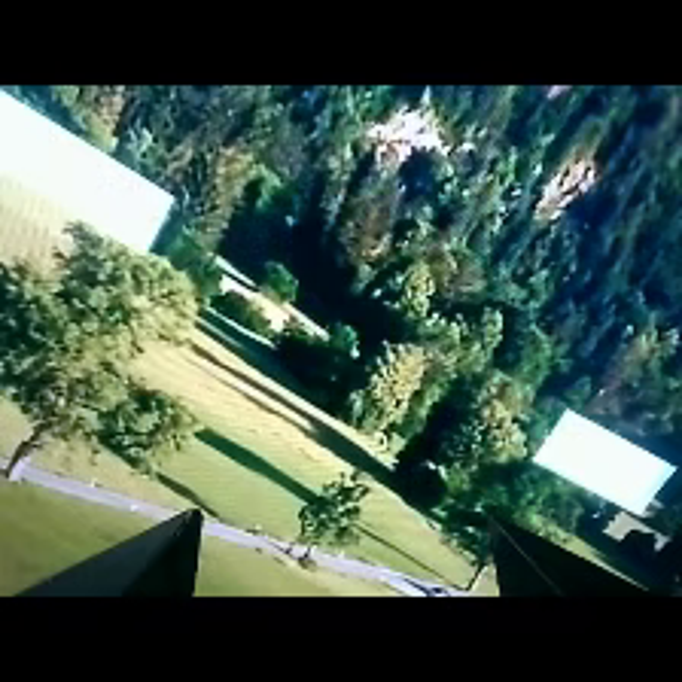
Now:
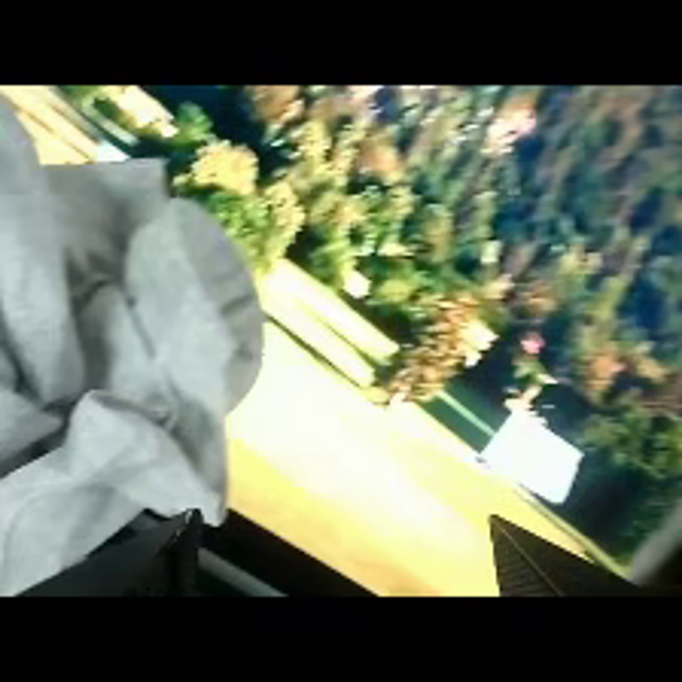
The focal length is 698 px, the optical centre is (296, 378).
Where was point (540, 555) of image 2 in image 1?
on the gripper
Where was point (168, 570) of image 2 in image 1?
on the gripper
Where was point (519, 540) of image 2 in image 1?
on the gripper
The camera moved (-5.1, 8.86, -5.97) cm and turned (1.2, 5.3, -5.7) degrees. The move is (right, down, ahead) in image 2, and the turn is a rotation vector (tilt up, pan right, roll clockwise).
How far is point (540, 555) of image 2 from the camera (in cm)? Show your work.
Same point in image 1: it moves with the camera, so can't triangulate
Depth by eye: about 15.9 cm
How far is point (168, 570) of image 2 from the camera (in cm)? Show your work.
Same point in image 1: it moves with the camera, so can't triangulate
Depth by eye: about 16.8 cm
